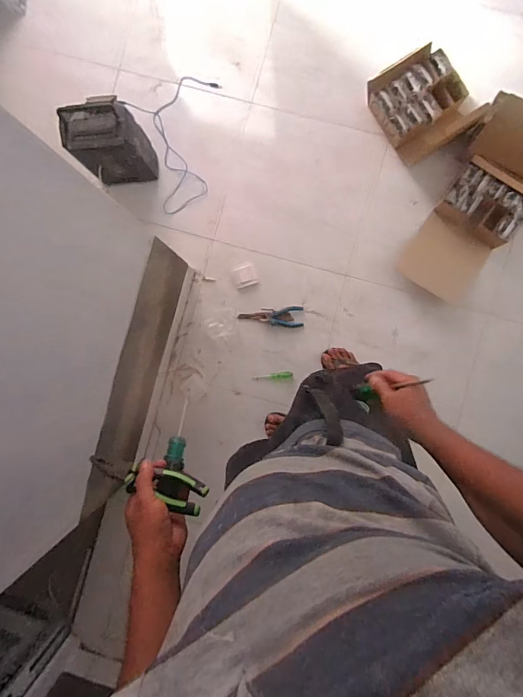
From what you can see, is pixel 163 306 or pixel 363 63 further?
pixel 363 63

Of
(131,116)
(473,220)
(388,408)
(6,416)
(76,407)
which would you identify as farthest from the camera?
(473,220)

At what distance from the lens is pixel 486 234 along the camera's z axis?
127.3cm

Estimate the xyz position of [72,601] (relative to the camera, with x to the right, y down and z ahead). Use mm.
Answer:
(-695, 930, 1414)

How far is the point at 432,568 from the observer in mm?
223

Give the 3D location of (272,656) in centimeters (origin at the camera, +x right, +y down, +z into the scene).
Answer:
(0.6, 17.3, 21.6)

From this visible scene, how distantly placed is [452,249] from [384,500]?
119.3 centimetres

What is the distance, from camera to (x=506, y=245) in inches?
49.91

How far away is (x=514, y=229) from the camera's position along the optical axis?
1.250 m

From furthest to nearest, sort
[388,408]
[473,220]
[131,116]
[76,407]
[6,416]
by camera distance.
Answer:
1. [473,220]
2. [131,116]
3. [76,407]
4. [6,416]
5. [388,408]

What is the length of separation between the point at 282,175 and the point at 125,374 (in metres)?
0.899

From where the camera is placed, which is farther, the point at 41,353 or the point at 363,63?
the point at 363,63

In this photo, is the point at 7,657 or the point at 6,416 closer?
the point at 6,416

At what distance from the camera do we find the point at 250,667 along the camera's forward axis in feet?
0.713

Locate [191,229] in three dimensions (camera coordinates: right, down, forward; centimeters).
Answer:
(-25.0, -42.4, 136.9)

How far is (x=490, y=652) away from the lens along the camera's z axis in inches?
6.80

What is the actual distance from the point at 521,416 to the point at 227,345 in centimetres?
103.9

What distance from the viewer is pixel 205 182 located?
1370 mm

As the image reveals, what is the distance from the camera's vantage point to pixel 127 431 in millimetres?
1131

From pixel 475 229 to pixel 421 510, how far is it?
1.208 metres

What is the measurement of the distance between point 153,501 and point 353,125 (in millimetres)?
1351

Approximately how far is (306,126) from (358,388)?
43.24 inches

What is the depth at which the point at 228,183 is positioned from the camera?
4.508 ft
